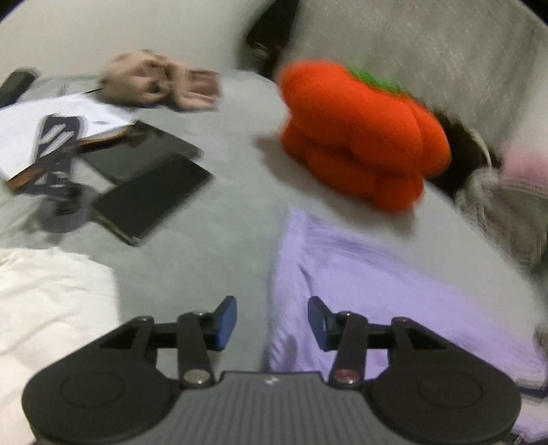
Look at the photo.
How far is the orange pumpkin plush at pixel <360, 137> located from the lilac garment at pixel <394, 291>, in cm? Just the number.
23.9

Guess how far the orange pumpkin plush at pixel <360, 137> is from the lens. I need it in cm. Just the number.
36.4

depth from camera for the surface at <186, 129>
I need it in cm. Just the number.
45.9

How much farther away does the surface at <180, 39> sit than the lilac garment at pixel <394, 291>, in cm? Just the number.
112.5

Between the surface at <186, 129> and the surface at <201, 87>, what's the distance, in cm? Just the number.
23.9

